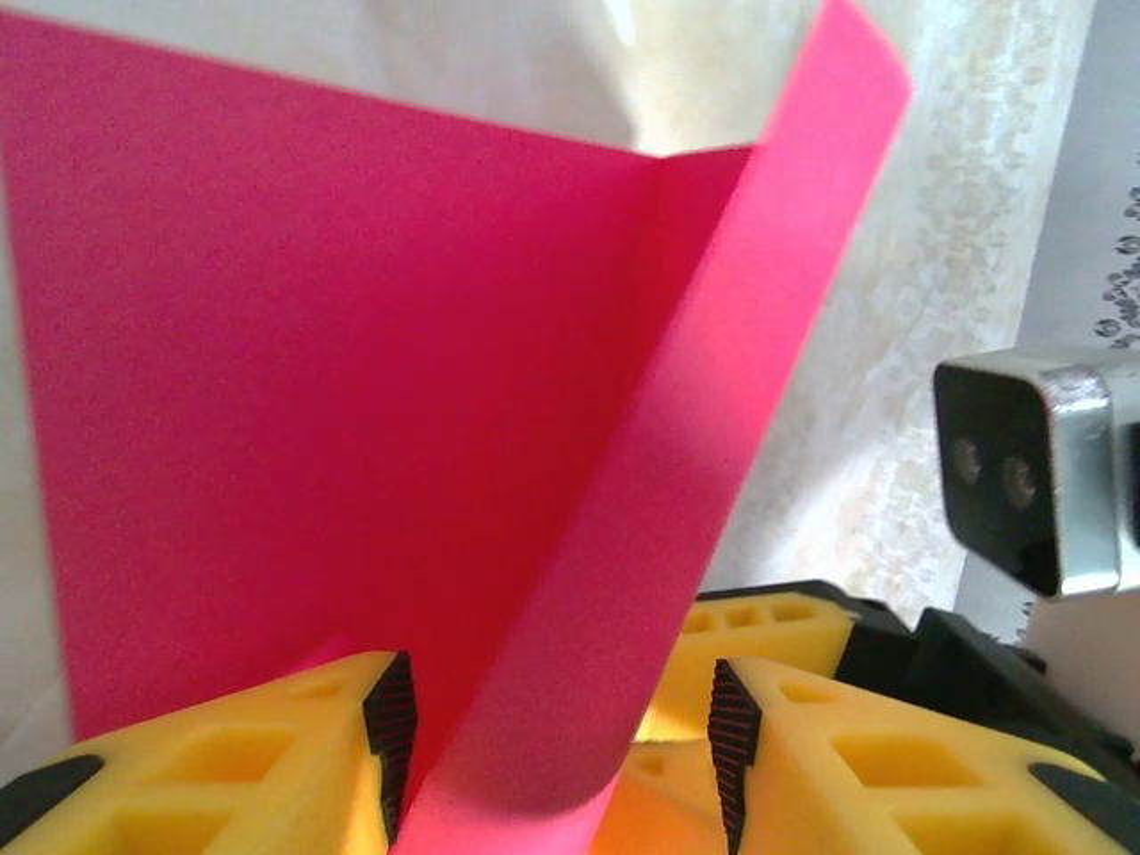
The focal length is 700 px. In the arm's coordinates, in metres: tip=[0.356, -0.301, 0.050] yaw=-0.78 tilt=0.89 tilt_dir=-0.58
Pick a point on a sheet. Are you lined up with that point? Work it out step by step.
Sheet: pixel (339, 410)
Where the gripper would land, going straight down: (414, 608)
Error right in the image ≈ -0.010 m
Error up in the image ≈ 0.034 m
Image right, in the arm's axes = (cos(yaw), sin(yaw)) = (cos(-0.78), sin(-0.78)) = (0.711, -0.703)
Image up, in the arm's axes = (-sin(yaw), cos(yaw)) = (0.703, 0.711)
Move = error right × image right + error up × image up = -0.010 × (0.711, -0.703) + 0.034 × (0.703, 0.711) = (0.017, 0.031) m
New position = tip + move = (0.356, -0.301) + (0.017, 0.031) = (0.373, -0.270) m
Length of the move = √(0.017² + 0.031²) = 0.035 m
Lined up (within 0.02 m)? 0.035 ≥ 0.02, so no
